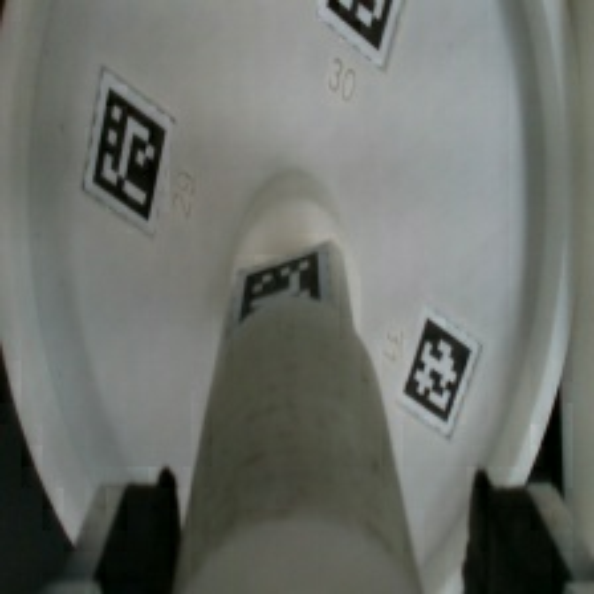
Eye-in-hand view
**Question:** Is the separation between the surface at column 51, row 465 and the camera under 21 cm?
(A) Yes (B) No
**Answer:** (A)

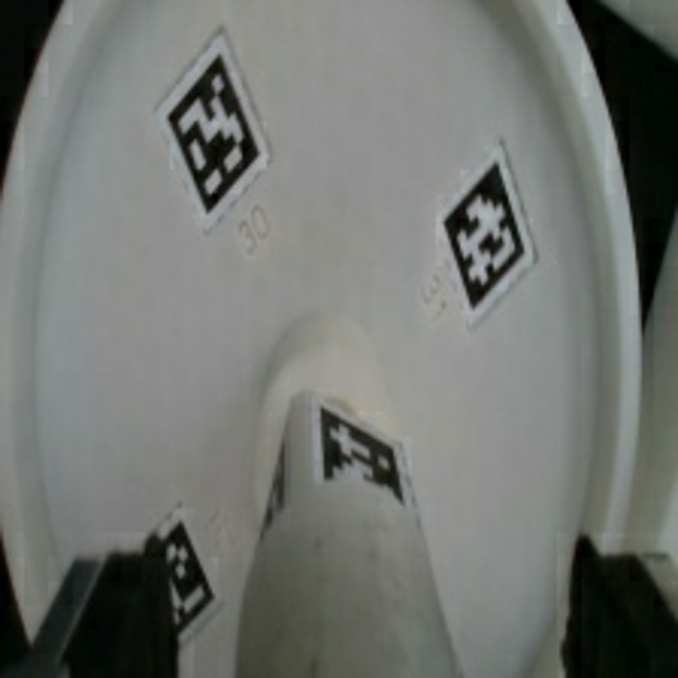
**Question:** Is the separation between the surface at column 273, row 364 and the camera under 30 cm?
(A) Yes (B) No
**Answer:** (A)

